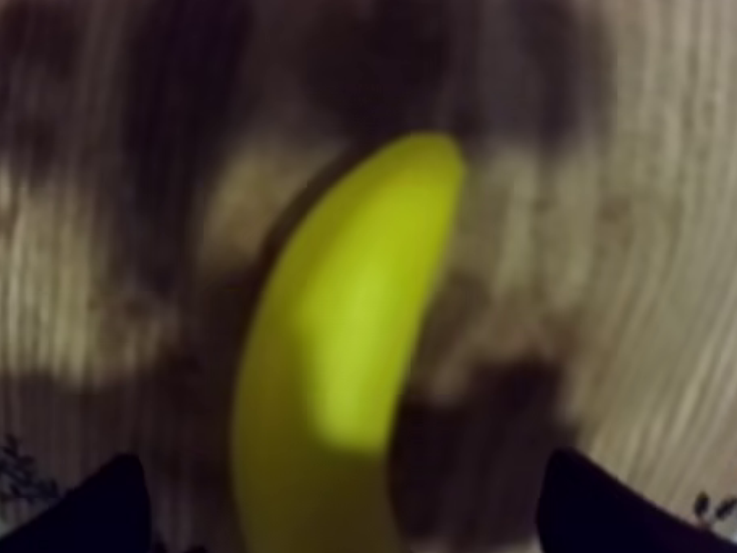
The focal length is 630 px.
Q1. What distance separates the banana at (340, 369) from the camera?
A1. 0.110m

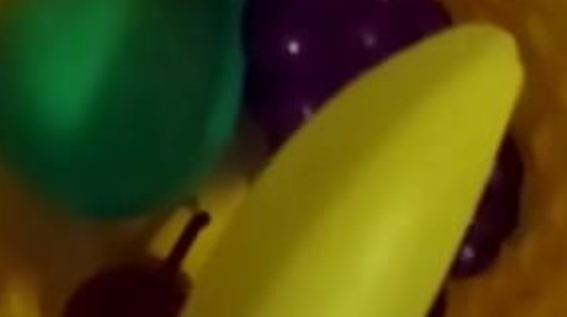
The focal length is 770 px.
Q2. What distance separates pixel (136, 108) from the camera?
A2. 0.179m

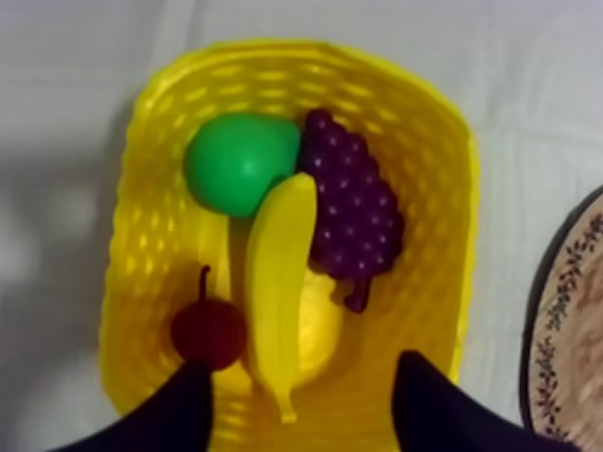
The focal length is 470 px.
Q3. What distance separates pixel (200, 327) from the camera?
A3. 0.283m

